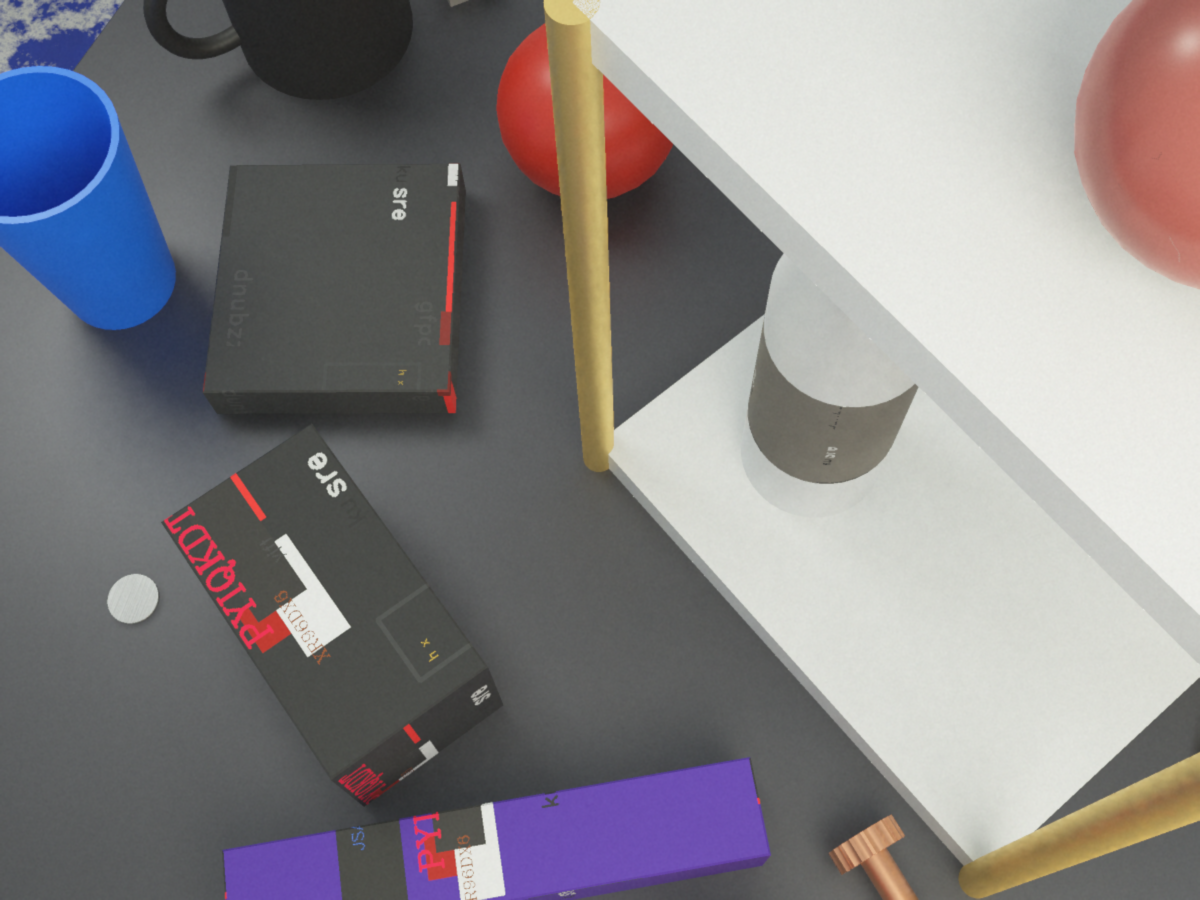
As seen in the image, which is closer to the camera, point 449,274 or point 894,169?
point 894,169

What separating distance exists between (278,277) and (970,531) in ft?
1.050

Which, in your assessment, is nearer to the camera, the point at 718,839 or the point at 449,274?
the point at 718,839

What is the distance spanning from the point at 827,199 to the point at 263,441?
37.1 cm

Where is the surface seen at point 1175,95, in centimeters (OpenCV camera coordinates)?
(10.7, -6.6, 26.4)

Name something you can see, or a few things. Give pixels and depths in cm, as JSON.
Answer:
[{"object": "cup", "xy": [96, 228], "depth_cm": 57.1}]

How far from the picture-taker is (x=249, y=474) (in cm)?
55.1

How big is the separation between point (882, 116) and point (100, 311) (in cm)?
41.6

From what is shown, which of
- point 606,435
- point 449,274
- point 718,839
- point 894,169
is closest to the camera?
point 894,169

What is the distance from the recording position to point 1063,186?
32.4 cm

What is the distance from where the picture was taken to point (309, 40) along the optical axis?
2.154 ft

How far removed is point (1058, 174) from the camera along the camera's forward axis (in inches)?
12.80

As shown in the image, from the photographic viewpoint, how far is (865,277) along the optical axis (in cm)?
31.6

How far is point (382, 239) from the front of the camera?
64.0cm

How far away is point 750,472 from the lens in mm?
593

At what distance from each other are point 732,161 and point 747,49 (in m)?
0.031

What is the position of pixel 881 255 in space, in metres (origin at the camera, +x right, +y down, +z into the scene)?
(0.063, -0.044, 0.318)

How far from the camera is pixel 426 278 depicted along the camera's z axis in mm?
632
